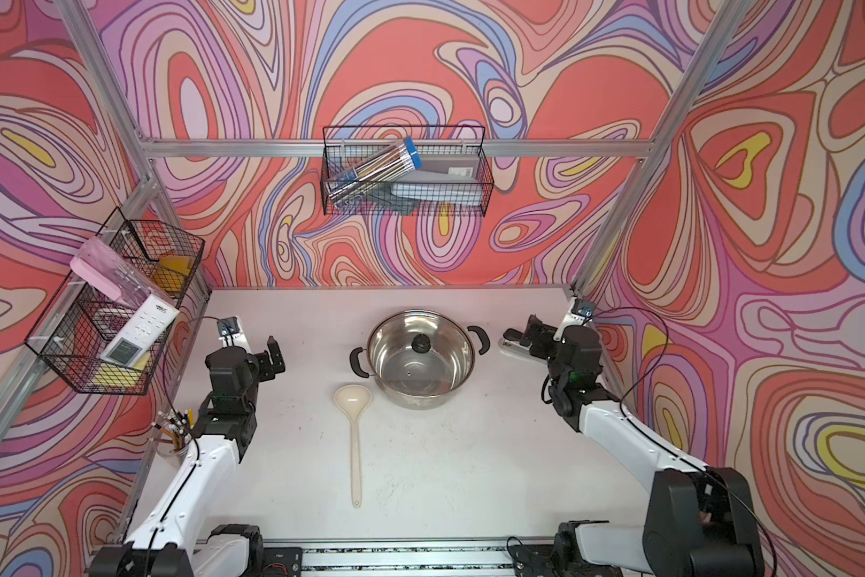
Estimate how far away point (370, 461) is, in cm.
88.2
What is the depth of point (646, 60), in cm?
80.0
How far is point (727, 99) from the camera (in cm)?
74.3
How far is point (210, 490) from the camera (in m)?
0.512
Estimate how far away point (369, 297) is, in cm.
125.4
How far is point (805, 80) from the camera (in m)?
0.605
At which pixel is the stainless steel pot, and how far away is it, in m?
(415, 359), 1.059 m
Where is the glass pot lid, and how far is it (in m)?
(418, 353), 0.915 m
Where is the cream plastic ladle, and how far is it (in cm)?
(355, 399), 94.6 cm
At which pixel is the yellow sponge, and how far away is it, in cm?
(116, 376), 66.3 cm
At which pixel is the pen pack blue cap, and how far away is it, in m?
(402, 156), 0.794 m
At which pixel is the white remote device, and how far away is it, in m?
(152, 318), 0.695 m
